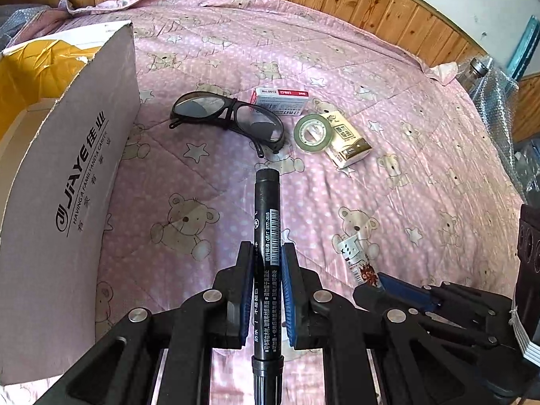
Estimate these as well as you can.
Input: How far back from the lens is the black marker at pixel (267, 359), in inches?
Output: 3.7
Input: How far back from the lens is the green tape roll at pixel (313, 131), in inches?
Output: 11.3
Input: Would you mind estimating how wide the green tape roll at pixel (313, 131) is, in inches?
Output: 1.9
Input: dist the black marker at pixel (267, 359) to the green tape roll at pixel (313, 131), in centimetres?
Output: 25.1
